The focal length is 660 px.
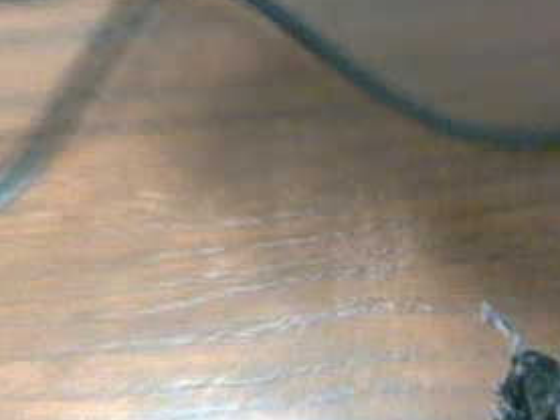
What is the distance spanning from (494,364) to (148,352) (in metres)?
0.084

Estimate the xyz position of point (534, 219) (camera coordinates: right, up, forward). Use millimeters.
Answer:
(55, -2, 159)

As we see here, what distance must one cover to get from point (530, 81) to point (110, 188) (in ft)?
0.355

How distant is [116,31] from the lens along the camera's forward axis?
0.184 m

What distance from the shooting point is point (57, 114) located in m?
0.186

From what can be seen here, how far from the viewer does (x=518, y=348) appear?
0.158m

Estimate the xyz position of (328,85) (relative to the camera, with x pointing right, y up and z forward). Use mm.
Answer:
(12, 32, 171)

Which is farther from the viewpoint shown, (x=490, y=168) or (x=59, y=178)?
(x=59, y=178)

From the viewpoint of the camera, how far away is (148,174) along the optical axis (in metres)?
0.179

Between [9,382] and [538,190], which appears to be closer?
[538,190]

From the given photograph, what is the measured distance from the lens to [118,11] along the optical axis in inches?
7.27

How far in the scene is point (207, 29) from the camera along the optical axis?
17.9cm

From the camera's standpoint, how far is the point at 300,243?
16.9 cm

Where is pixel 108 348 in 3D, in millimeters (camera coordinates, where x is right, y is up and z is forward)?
(-47, -38, 177)

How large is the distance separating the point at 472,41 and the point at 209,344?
0.098m

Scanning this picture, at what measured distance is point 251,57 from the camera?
176mm

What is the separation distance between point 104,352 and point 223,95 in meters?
0.078

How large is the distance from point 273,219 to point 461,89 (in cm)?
5.4

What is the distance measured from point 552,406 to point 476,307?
0.074 meters

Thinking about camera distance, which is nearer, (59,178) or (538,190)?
(538,190)

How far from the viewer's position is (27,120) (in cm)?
18.8
